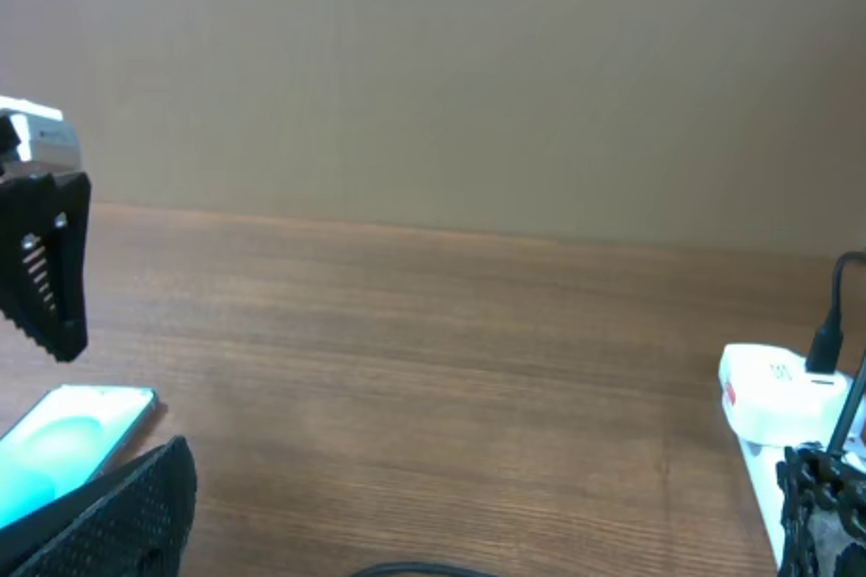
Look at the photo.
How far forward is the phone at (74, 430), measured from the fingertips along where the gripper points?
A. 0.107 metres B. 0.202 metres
B. 0.202 metres

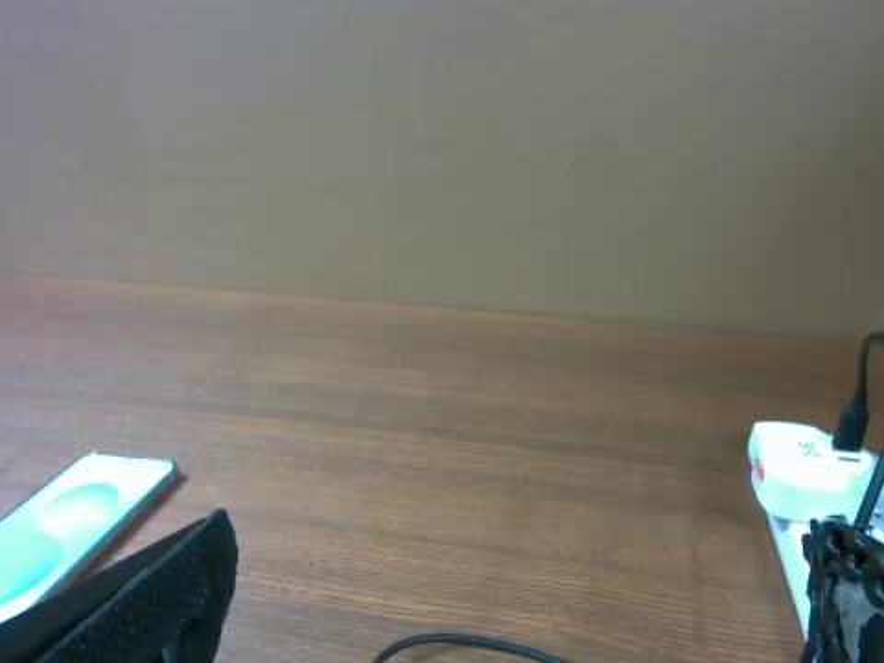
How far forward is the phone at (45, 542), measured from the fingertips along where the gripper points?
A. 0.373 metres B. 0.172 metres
B. 0.172 metres

